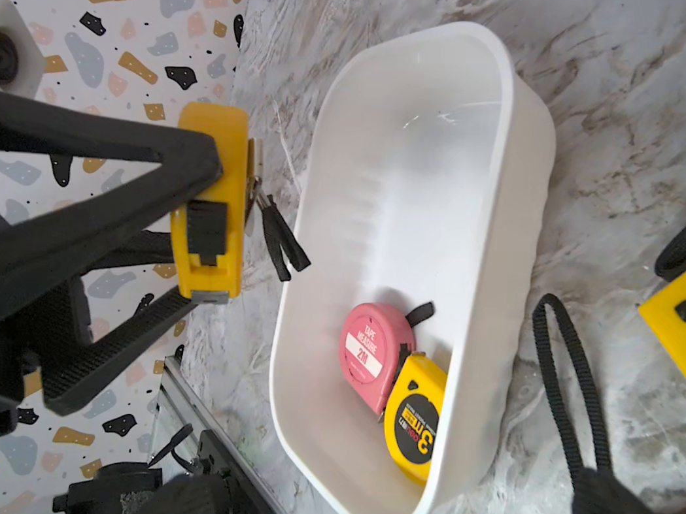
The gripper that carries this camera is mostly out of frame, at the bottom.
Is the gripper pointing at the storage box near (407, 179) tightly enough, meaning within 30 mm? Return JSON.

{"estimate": true}

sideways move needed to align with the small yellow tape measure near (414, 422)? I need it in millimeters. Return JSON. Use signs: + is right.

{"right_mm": 10}

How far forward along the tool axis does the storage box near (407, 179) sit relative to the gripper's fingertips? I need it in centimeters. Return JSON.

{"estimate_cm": 24.9}

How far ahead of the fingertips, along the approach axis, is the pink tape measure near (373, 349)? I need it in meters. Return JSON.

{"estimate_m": 0.171}

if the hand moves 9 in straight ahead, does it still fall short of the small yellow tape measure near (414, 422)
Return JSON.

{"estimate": false}

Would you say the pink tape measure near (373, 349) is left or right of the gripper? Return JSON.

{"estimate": "left"}

